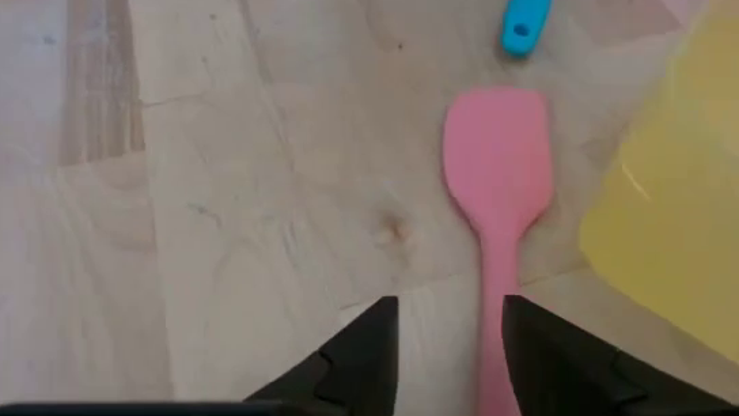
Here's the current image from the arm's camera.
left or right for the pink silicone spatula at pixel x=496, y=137 Right
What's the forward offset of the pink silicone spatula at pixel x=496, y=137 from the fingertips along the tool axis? Roughly 7.3 centimetres
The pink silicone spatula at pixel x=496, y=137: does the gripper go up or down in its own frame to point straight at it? Up
